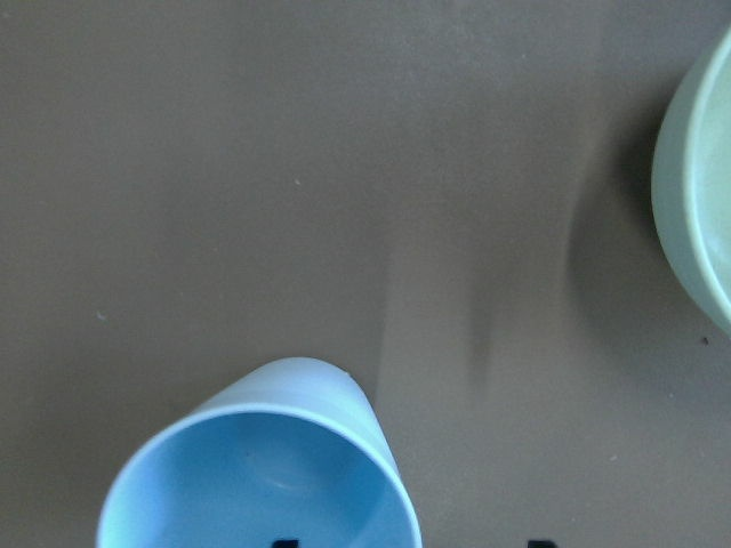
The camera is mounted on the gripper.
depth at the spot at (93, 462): 21.1 cm
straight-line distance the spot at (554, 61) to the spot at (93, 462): 23.8 cm
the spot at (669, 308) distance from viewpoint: 20.6 cm
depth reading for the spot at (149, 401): 20.9 cm
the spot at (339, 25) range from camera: 19.7 cm
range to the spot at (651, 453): 21.2 cm
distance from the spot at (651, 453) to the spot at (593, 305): 6.6 cm
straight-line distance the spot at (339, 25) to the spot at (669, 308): 16.7 cm
